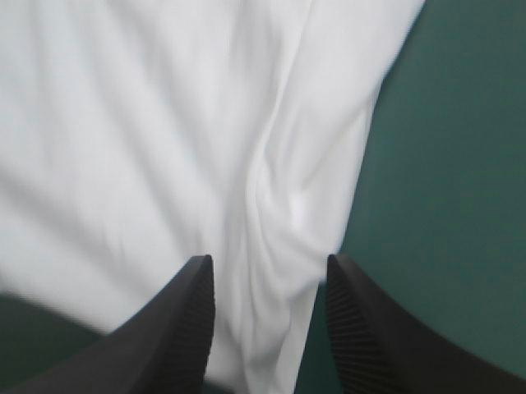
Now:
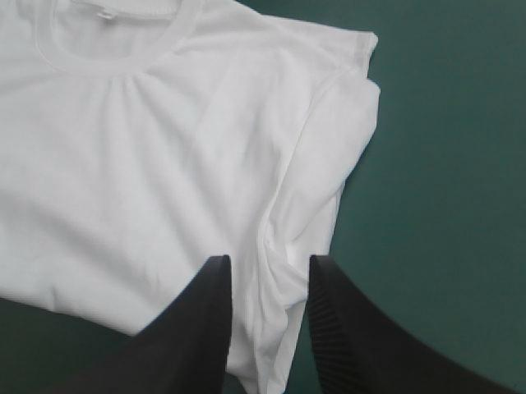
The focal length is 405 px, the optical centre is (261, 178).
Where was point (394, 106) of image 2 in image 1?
out of view
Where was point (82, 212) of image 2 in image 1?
[22, 154]
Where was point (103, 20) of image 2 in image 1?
out of view
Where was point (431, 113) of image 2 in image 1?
out of view
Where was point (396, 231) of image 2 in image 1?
[452, 161]
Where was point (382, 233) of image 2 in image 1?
[431, 165]
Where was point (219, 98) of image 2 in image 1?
out of view
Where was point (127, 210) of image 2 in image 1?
[79, 150]
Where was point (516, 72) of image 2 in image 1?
out of view
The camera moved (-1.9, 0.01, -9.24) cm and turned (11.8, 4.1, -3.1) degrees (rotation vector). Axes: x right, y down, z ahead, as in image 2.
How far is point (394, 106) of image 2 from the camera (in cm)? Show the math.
Match in image 1: out of view, so can't triangulate
Depth ≈ 35.9 cm
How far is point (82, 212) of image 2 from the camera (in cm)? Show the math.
Match in image 1: (22, 154)
Lens distortion: small
Without the rotation = (22, 154) rotated by (-11.8, -4.1, 3.1) degrees = (-21, 224)
Parallax in x = -21 − 82 = -103 px
Pixels from centre = -21 − 261 = -282 px
Depth = (focal length × move right − pixels from centre × move ahead) / parallax = (405 × (-1.9) − (-282) × (-9.24)) / (-103) = (-769.5 − 2605.68) / (-103) = -3375.18 / (-103) = 32.8 cm
